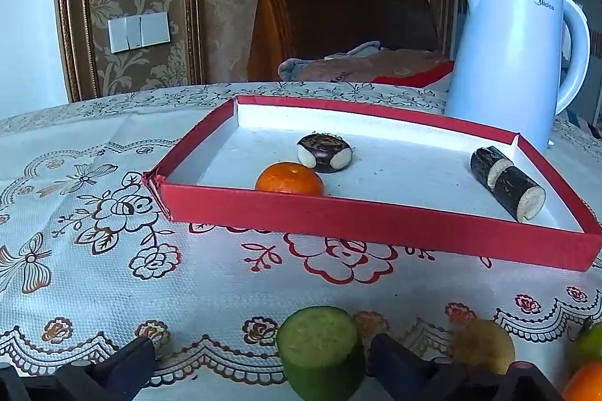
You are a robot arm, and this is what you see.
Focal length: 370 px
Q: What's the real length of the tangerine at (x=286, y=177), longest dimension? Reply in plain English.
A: At full length, the tangerine at (x=286, y=177) measures close to 0.038 metres.
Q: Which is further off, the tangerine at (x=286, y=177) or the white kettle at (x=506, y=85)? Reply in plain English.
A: Between the white kettle at (x=506, y=85) and the tangerine at (x=286, y=177), the one that lies farther from the camera is the white kettle.
